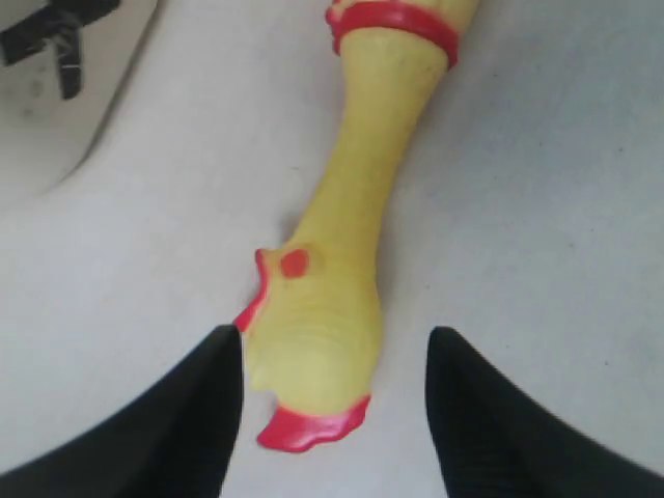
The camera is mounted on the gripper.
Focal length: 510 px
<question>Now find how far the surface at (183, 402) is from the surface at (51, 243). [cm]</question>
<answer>The distance is about 16.7cm.</answer>
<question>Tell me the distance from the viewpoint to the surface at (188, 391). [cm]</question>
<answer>Approximately 8.6cm.</answer>
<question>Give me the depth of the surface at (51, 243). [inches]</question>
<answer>It's about 8.6in away.</answer>
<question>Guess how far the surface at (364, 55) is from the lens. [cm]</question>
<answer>I'd say 16.8cm.</answer>
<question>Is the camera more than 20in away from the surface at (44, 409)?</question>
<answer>No</answer>
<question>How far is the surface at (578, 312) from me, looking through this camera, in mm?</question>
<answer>Depth: 202mm.</answer>
